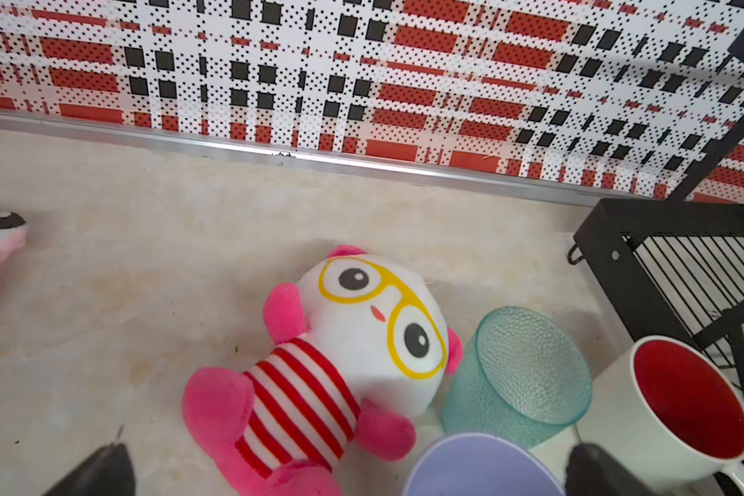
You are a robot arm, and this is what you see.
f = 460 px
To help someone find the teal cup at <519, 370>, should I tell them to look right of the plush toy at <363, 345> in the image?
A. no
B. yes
B. yes
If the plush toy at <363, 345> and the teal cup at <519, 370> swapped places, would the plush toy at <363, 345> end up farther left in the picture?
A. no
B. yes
A. no
